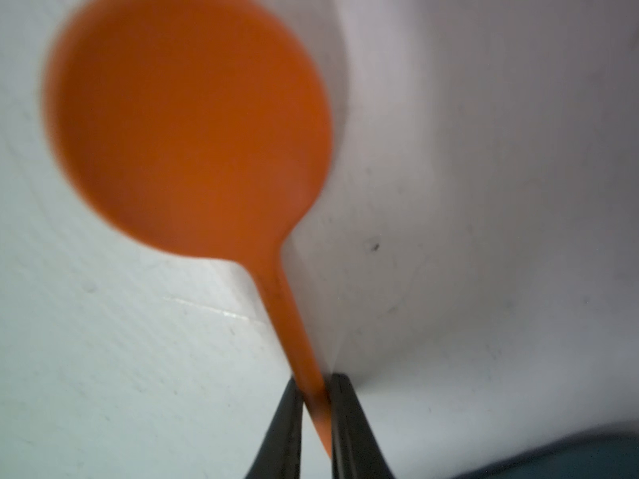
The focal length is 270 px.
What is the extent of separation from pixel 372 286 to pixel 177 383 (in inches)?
2.69

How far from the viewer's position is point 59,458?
0.111 metres

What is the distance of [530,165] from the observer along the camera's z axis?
52mm

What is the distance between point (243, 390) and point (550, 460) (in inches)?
4.66

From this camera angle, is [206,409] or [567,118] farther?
[206,409]

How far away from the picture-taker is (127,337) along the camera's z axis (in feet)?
0.248

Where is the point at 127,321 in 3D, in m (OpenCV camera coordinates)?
(-0.051, 0.020, 0.072)

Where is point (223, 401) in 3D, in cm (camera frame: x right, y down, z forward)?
(-3.2, 5.0, 9.0)

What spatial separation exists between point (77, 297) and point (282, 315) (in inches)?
2.06

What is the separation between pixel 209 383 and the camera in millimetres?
85

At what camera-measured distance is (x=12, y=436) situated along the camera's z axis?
103mm

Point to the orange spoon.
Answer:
(189,124)

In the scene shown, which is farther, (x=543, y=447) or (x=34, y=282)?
(x=543, y=447)

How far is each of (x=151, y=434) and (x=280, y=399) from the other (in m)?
0.055

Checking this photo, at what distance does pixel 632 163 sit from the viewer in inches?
2.02

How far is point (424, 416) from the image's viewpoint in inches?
3.62

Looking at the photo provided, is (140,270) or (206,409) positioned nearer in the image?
(140,270)

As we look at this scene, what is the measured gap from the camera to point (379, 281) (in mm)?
64
